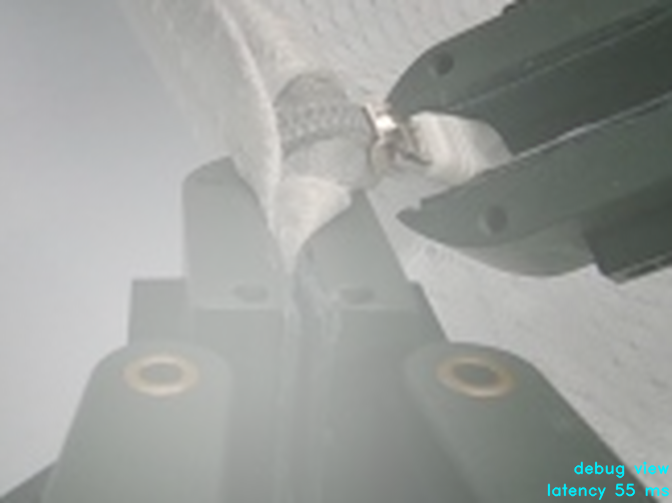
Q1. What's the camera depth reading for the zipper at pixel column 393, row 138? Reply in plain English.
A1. Around 9.4cm.

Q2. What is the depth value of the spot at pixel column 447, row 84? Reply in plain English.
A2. The depth is 10.2cm.

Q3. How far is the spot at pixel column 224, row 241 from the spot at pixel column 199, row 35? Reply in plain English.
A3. Straight line: 2.6cm.

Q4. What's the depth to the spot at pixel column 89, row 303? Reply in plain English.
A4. Approximately 15.2cm.

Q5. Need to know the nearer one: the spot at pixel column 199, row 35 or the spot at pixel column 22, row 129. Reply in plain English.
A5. the spot at pixel column 199, row 35

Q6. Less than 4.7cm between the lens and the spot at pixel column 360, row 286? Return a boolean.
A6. False

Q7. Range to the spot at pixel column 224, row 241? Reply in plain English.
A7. Maybe 8.7cm.

